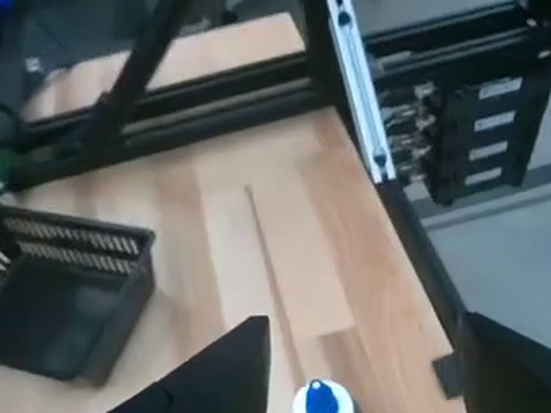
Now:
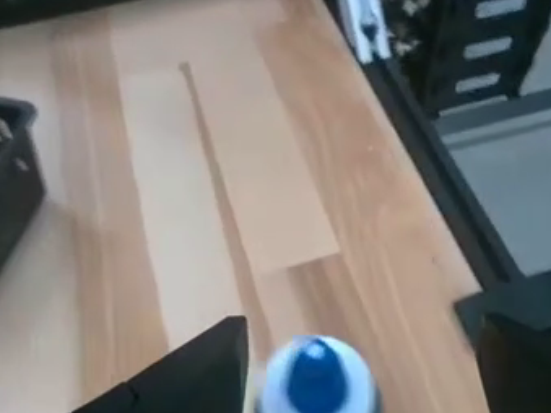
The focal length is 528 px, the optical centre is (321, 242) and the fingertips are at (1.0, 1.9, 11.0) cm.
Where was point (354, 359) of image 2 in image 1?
[343, 390]
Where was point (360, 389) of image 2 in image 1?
[346, 404]
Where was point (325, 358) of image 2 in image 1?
[325, 388]
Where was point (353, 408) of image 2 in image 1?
out of view
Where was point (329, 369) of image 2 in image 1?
[327, 394]
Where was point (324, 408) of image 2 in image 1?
out of view
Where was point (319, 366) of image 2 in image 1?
[321, 392]
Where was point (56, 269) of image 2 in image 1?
[162, 336]
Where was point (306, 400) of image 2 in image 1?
out of view
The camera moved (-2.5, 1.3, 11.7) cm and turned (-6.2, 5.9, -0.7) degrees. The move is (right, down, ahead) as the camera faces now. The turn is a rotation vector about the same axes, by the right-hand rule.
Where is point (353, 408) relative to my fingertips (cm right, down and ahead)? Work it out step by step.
In image 1: out of view, so can't triangulate
Depth by eye ≈ 12.2 cm
Right of the camera = (x - centre x) · depth / focal length = (353 - 321) · 12.2 / 528 = 0.7 cm
Down from the camera = (y - centre y) · depth / focal length = (408 - 242) · 12.2 / 528 = 3.8 cm
Offset = (right, down, depth) - fingertips = (0.7, 3.8, 12.2) - (1.0, 1.9, 11.0) = (-0.3, 1.9, 1.2) cm
Is that point where the fingertips would close? no
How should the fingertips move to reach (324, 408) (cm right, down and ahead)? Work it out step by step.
In image 1: out of view, so can't triangulate
Depth by eye ≈ 11.9 cm
Right of the camera = (x - centre x) · depth / focal length = (324 - 321) · 11.9 / 528 = 0.1 cm
Down from the camera = (y - centre y) · depth / focal length = (408 - 242) · 11.9 / 528 = 3.7 cm
Offset = (right, down, depth) - fingertips = (0.1, 3.7, 11.9) - (1.0, 1.9, 11.0) = (-0.9, 1.8, 0.9) cm
Is that point where the fingertips would close? no
